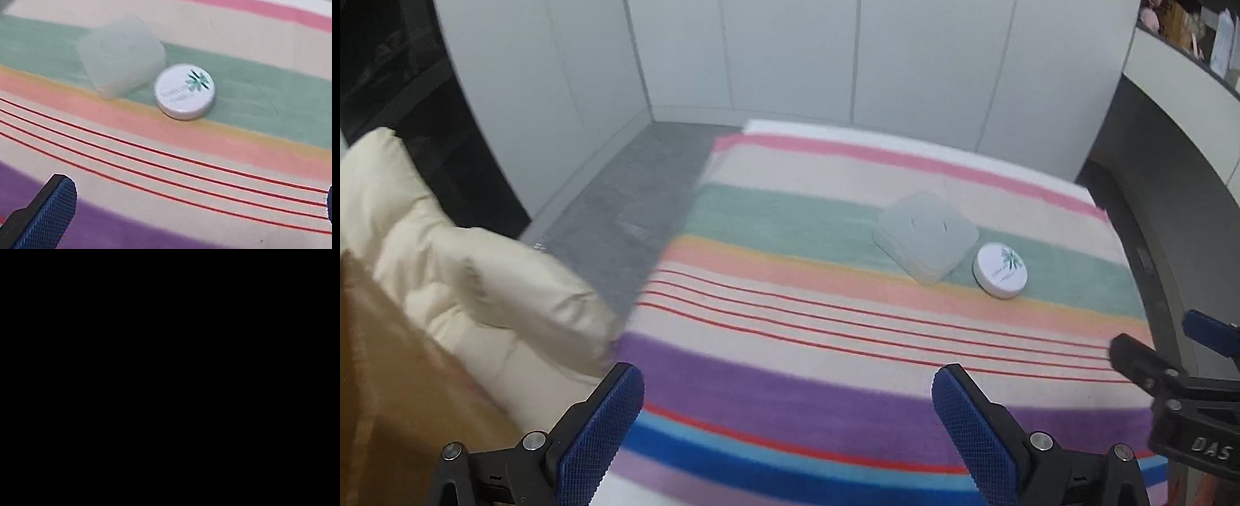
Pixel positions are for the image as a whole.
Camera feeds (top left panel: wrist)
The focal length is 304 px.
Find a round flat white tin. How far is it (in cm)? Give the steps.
Pixel: (184, 91)
Opposite edges: (153, 92), (215, 92)
Size in pixels = 215 - 153 = 62 px
Real size ~ 5.8 cm
Depth = focal length * real size / size in pixels = 304 * 5.8 / 62 = 28.4 cm
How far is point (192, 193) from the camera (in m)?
0.243
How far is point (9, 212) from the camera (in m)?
0.223
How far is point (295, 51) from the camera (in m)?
0.338
